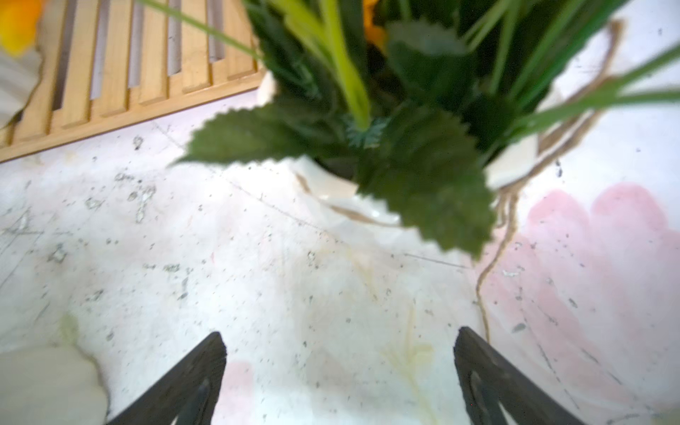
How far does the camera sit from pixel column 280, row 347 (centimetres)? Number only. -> 13.1
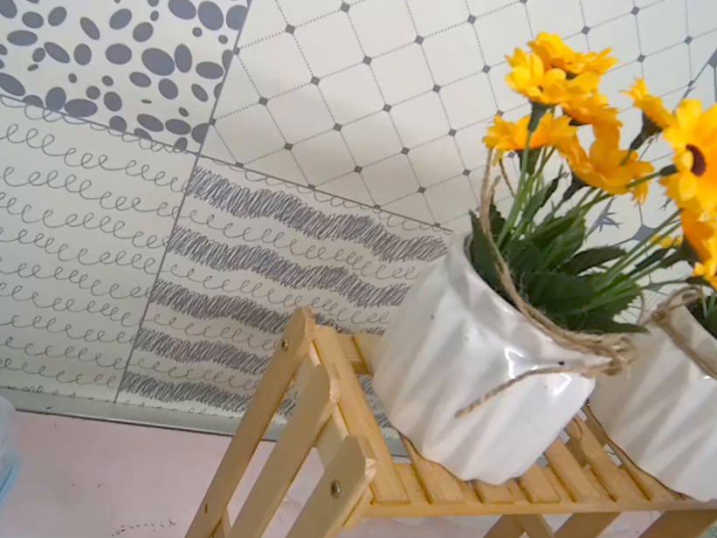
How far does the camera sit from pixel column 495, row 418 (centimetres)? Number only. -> 26.1
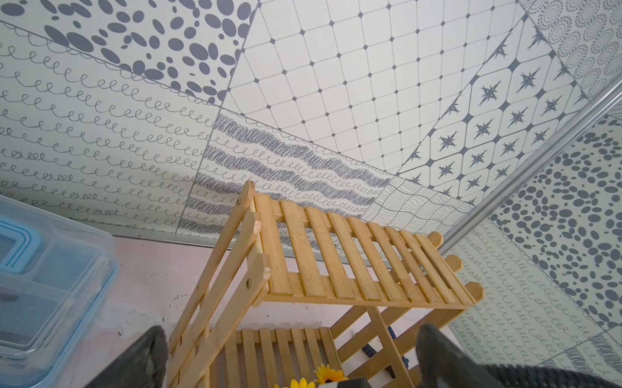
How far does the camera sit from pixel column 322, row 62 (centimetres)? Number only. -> 40.5
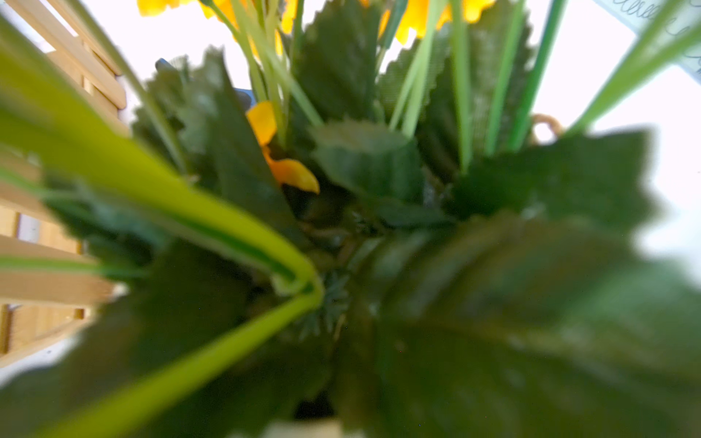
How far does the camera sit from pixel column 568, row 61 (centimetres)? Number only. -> 19.7
